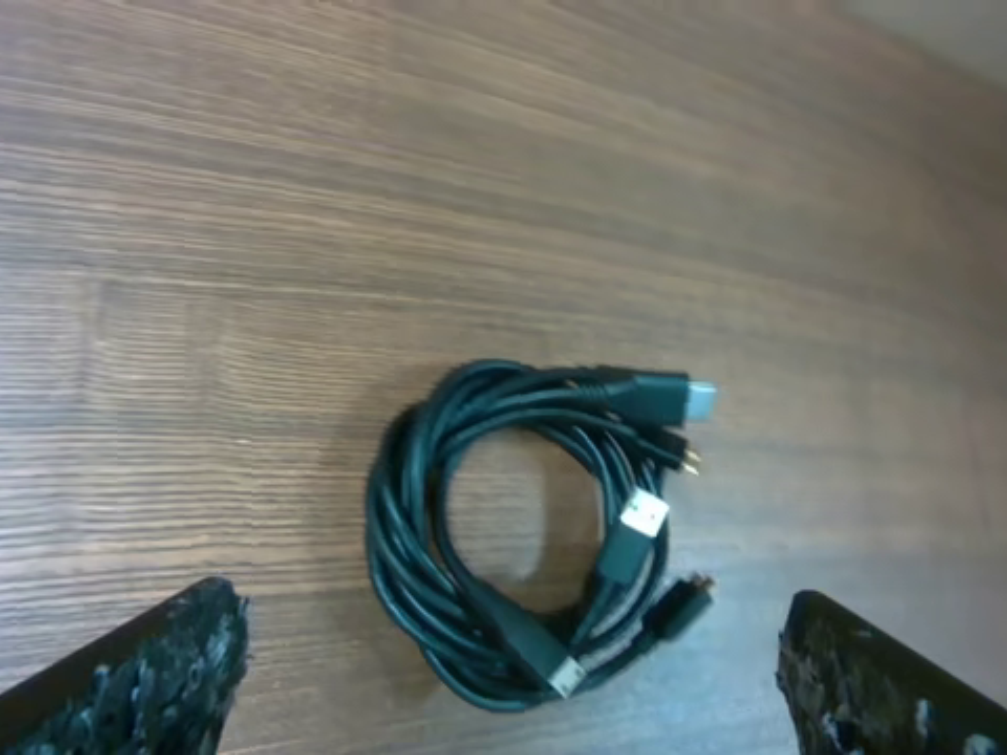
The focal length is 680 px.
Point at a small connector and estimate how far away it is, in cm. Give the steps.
Position in the image: (680, 607)
Edges: (651, 634), (709, 577)
Span in pixels = √((709 − 651)² + (634 − 577)²) = 81 px
True span ≈ 2.7 cm
Depth = focal length × true span ÷ span in pixels = 680 × 2.7 ÷ 81 = 22.7 cm
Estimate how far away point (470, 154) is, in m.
0.307
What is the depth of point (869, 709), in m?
0.074
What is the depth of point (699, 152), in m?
0.381
